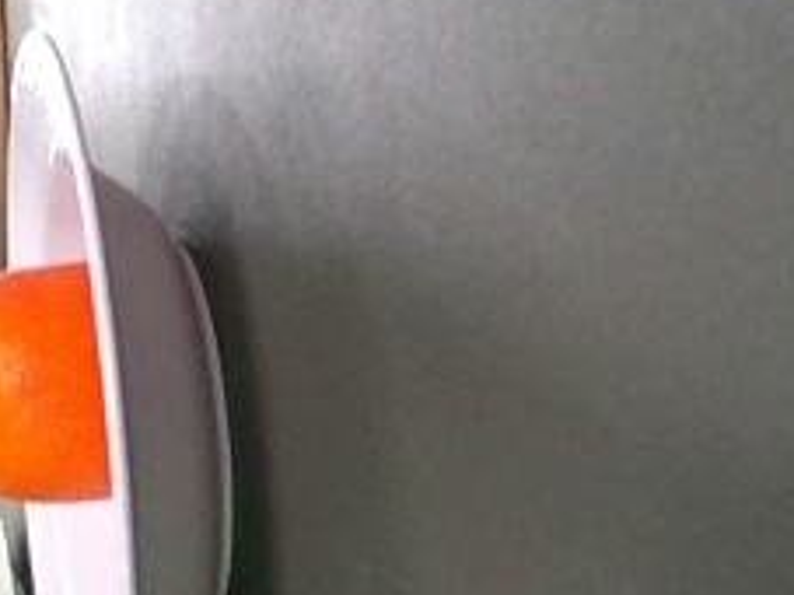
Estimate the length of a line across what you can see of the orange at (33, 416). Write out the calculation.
Real size ≈ 5.9 cm
Endpoints: (20, 272), (42, 502)
Size in pixels = √((42 - 20)² + (502 - 272)²) = 231 px
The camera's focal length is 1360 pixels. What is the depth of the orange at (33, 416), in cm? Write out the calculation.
Distance from the camera = focal length × real size / size in pixels = 1360 × 5.9 / 231 = 34.7 cm
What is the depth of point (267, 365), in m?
0.29
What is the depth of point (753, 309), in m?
0.13
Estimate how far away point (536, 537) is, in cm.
17.3
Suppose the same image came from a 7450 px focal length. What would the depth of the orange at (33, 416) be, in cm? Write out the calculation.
Distance from the camera = focal length × real size / size in pixels = 7450 × 5.9 / 231 = 190.3 cm
